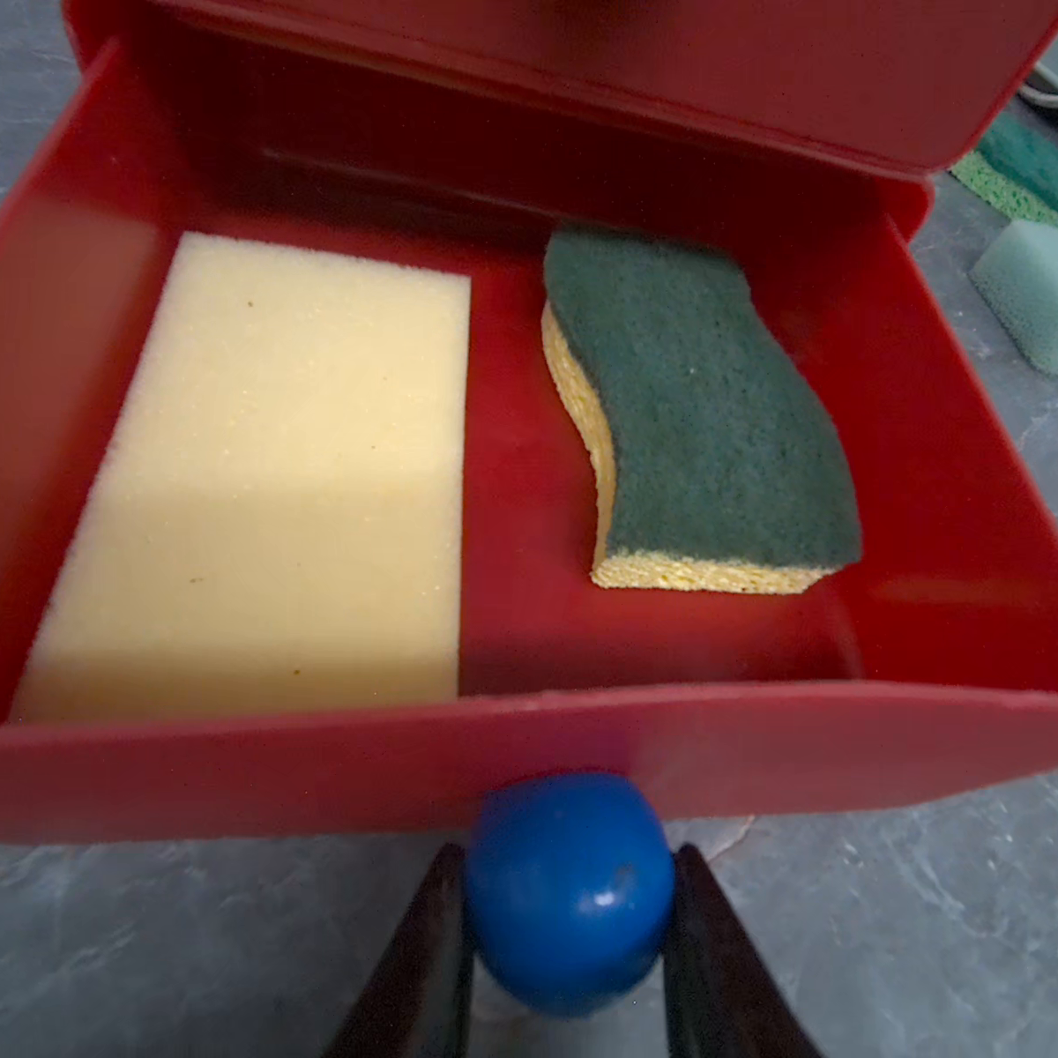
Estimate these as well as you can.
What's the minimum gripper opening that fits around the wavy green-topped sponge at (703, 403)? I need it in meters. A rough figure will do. 0.07
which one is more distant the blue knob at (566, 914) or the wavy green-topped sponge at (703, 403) wavy green-topped sponge
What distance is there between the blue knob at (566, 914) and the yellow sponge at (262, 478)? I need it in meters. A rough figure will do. 0.10
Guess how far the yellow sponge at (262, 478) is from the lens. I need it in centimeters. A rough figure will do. 12
